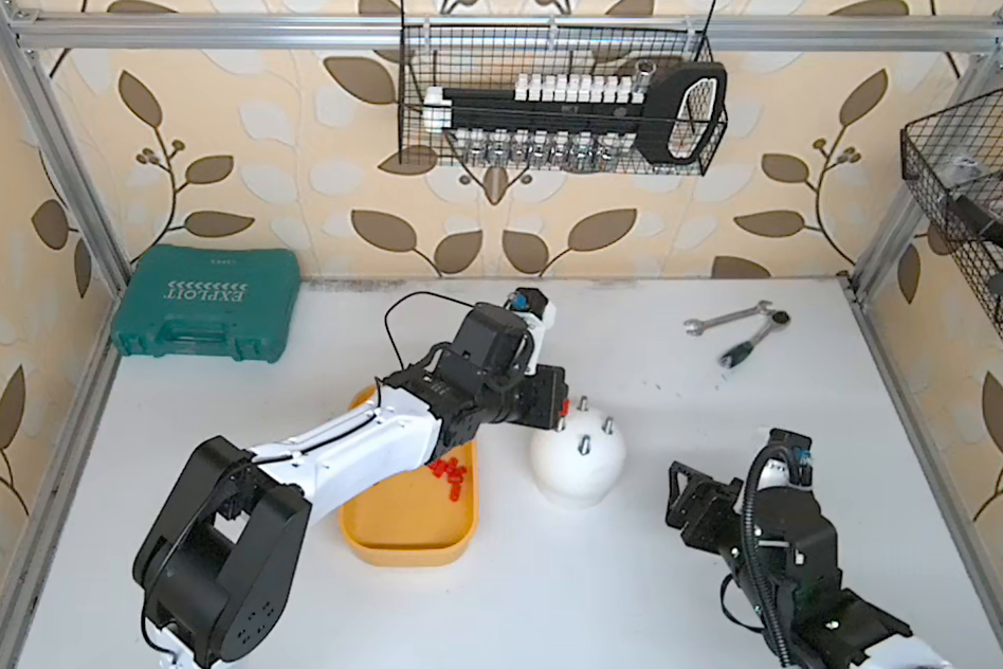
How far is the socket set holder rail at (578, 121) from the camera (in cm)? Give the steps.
Edges: (574, 75), (581, 167)
Physical span ≈ 10.8 cm
Span in the image = √((581 - 574)² + (167 - 75)²) = 92 px
Focal length ≈ 780 px
Depth = focal length × physical span / span in the image = 780 × 10.8 / 92 = 91.6 cm
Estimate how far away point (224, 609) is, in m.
0.504
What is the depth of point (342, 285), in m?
1.237
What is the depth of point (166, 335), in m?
1.121
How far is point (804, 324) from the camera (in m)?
1.181
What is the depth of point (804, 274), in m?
1.260
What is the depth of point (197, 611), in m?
0.509
